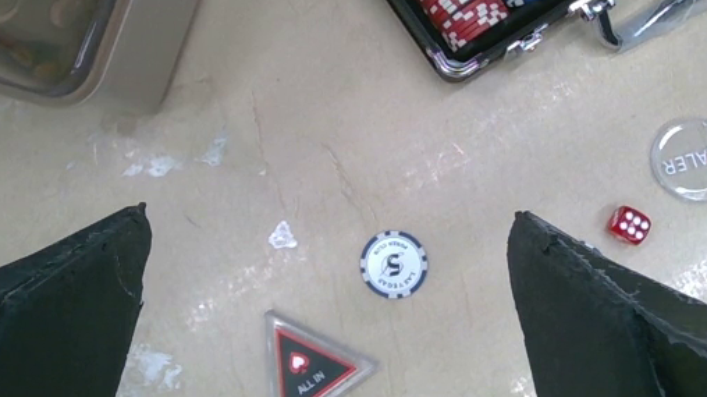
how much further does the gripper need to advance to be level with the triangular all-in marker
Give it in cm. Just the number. 4.4
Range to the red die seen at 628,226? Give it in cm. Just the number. 34.3
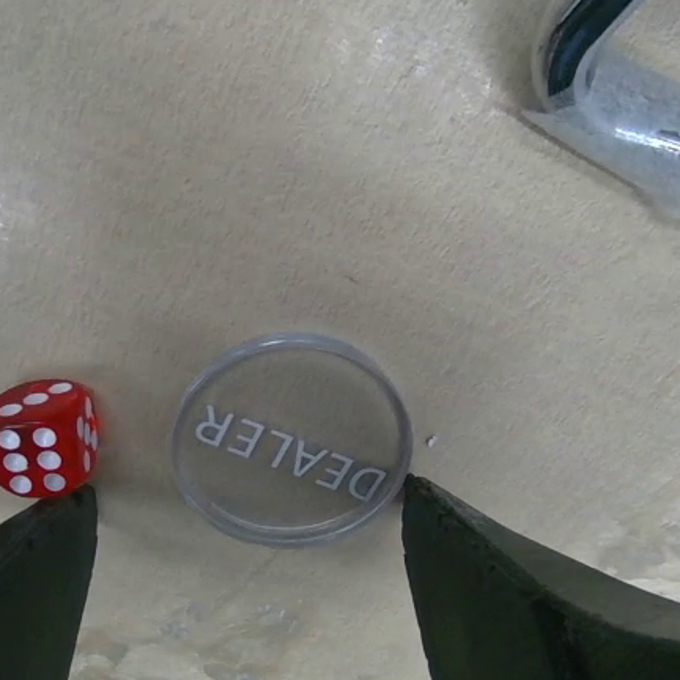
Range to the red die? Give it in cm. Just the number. 12.6
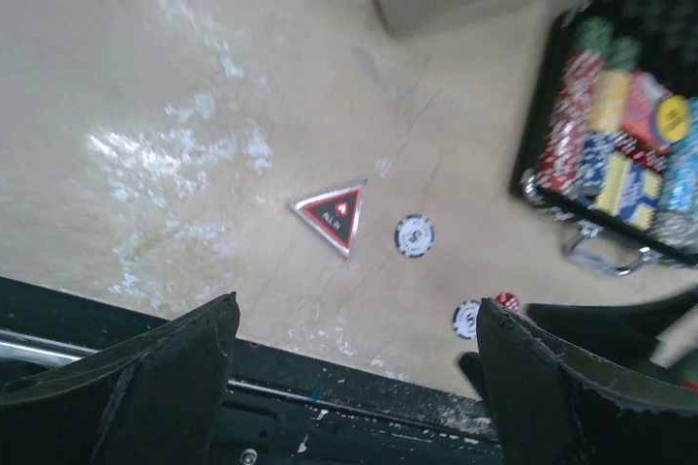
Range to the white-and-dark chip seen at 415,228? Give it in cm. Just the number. 38.9
